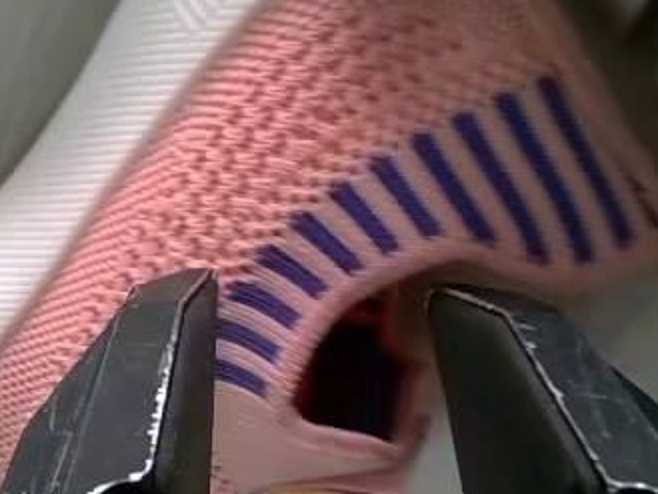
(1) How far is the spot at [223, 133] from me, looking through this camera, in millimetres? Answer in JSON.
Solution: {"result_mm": 99}
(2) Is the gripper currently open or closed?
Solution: The gripper is open.
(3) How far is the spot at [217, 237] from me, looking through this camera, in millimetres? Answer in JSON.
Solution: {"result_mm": 97}
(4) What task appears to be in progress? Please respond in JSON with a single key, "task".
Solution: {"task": "grasping a pink knitted item that looks like a shoe"}
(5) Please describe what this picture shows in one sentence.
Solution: The picture shows a close view of a pink knitted item, apparently a shoe, with a row of purple stripes beside a dark opening and a white ribbed section, with two dark gripper jaws in the foreground.
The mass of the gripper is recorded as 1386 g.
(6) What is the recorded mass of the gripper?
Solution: The recorded mass of the gripper is 1386 g.
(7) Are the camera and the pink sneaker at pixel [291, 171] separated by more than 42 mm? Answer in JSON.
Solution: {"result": true}
